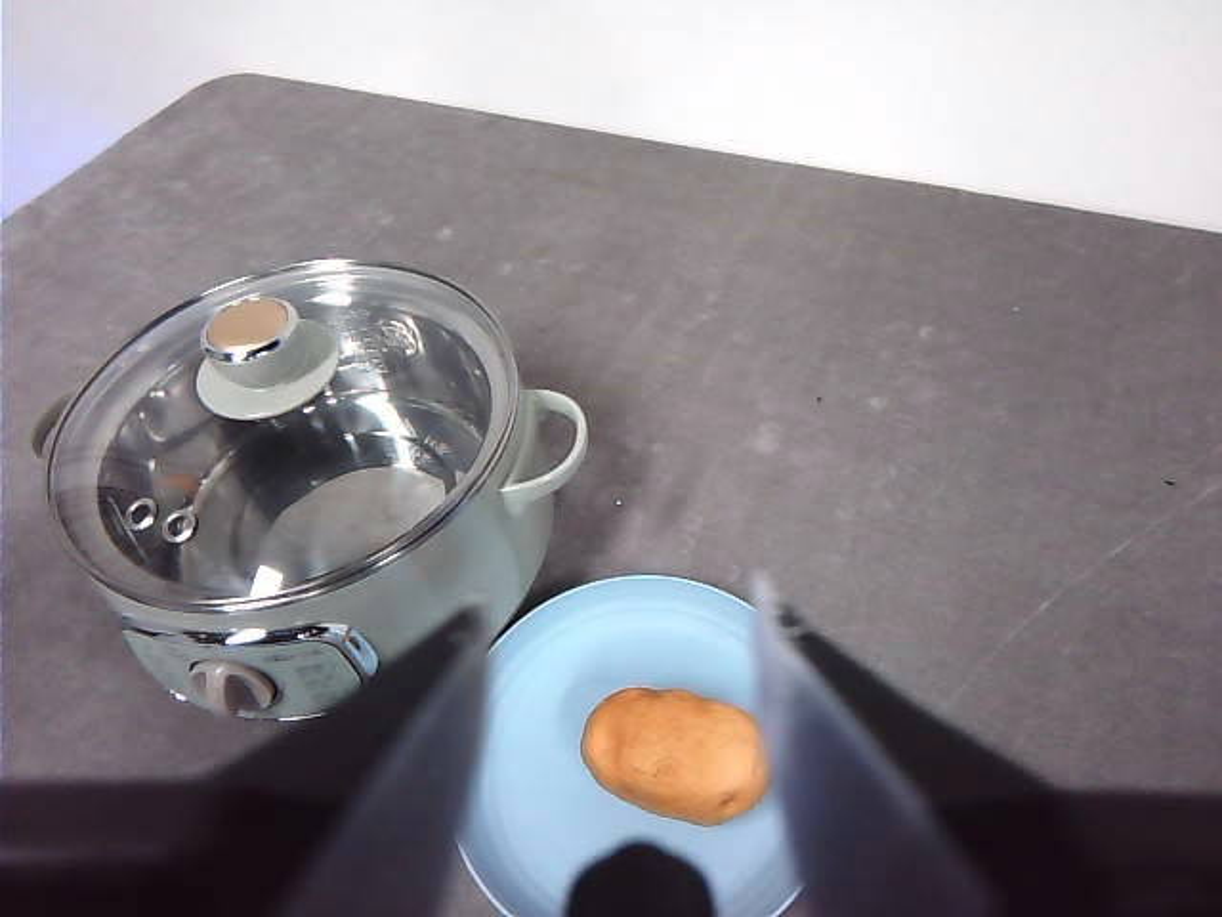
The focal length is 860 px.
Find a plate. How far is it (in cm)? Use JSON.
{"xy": [541, 822], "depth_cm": 43.7}
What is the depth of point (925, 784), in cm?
8.1
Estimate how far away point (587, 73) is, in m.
0.840
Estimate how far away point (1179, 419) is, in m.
0.579
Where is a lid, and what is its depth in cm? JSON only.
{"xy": [243, 495], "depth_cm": 53.2}
